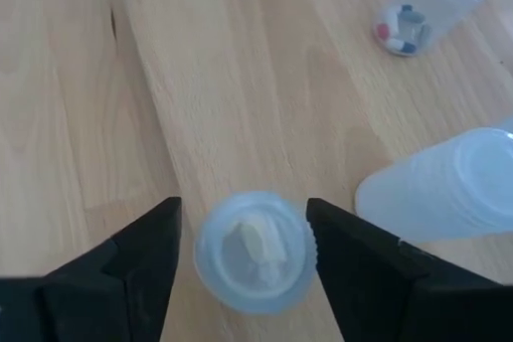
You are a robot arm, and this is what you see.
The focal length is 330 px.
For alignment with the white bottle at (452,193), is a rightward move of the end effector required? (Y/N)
Y.
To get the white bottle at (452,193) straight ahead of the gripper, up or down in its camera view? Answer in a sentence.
To point straight at the white bottle at (452,193), the robot's hand shifts in its camera picture up.
